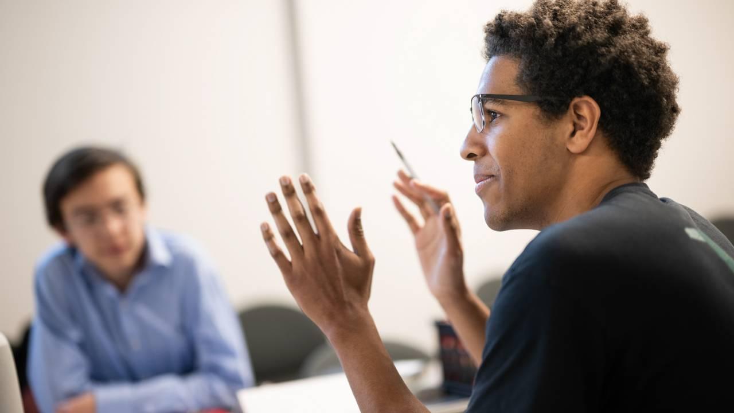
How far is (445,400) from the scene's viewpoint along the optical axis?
182 centimetres

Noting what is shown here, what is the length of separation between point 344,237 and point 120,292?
1346 millimetres

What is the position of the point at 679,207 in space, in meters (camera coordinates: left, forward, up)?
(-0.52, 1.15, 0.00)

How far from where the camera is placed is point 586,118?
3.92ft

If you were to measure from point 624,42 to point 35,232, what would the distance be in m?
3.14

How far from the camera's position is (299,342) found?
3.27 m

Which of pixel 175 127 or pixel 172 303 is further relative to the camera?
pixel 175 127

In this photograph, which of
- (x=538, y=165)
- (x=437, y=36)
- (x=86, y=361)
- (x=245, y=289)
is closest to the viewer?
(x=538, y=165)

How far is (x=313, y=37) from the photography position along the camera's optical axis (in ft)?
12.3

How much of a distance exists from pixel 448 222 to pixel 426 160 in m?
1.88

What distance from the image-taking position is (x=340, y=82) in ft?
12.3

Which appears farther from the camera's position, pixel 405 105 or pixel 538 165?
pixel 405 105

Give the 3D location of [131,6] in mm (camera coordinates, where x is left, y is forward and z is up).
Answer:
(1211, 3561, 1028)

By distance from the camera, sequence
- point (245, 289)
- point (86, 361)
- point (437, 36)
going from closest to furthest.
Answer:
1. point (86, 361)
2. point (437, 36)
3. point (245, 289)

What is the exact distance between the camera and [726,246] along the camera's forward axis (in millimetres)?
1157

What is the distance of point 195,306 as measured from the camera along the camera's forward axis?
8.29 ft

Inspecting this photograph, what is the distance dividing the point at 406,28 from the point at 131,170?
161cm

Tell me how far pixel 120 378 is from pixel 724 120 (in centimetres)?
337

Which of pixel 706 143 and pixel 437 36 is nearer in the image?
pixel 437 36

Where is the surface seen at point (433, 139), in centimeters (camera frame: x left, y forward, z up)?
(-33, 338, 33)

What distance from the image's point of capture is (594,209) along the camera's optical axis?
101cm

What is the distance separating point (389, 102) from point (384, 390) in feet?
8.70

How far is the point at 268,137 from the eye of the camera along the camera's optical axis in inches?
148
